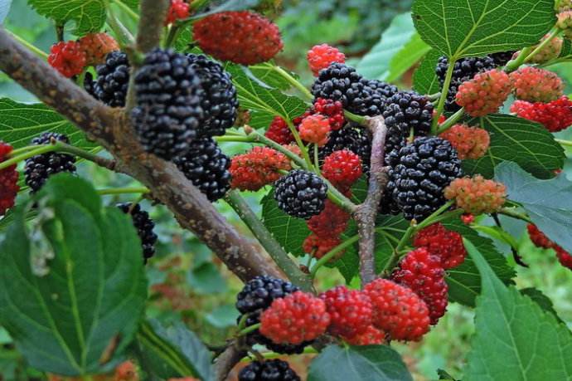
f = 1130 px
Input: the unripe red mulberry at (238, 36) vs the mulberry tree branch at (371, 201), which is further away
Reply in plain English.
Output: The farther one is the mulberry tree branch.
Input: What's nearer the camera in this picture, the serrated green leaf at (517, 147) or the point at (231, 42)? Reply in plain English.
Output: The closer one is the point at (231, 42).
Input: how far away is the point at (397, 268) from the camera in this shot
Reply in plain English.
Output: I'd say 33.3 centimetres.
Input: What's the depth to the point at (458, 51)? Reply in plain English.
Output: The depth is 34.8 centimetres.
